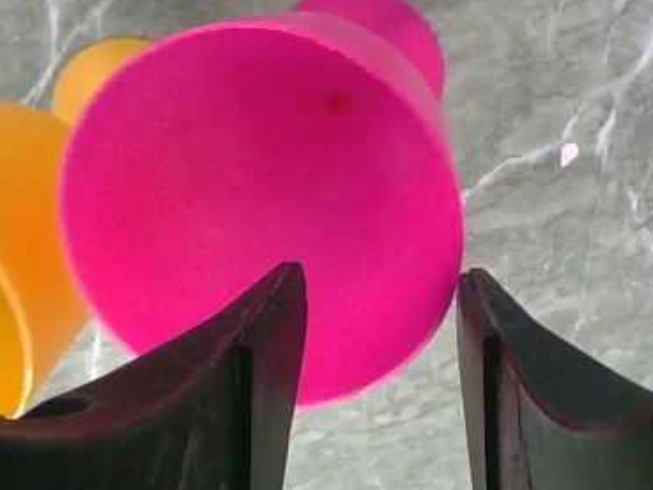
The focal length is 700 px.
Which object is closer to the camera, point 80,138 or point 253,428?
point 253,428

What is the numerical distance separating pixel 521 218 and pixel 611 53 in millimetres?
81

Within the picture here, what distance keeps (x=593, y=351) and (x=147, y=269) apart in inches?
9.38

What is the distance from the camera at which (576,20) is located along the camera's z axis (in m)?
0.266

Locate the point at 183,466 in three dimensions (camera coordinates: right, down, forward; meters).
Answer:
(-0.014, 0.022, 0.072)

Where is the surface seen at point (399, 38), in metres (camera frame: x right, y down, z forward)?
(0.028, -0.079, 0.259)

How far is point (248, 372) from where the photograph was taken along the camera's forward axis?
0.100 m

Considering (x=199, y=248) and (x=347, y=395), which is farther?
(x=199, y=248)

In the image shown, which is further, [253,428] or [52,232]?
[52,232]

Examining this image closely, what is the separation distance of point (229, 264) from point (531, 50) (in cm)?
16.5

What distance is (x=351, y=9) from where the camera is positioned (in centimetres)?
26.3

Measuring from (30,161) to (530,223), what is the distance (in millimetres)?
207

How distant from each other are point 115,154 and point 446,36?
0.548ft

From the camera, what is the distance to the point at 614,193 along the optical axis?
29.4cm

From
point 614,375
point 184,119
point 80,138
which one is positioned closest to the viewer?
point 614,375

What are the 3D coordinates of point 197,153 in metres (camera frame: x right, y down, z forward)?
(-0.031, -0.023, 0.173)

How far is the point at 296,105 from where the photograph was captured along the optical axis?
7.27 inches

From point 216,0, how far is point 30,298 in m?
0.168

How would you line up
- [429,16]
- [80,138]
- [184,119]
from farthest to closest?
[429,16], [184,119], [80,138]

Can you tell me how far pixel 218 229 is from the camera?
0.180m

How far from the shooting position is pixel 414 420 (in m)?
0.358

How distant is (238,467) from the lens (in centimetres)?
9.5

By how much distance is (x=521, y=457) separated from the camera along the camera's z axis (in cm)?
6.9
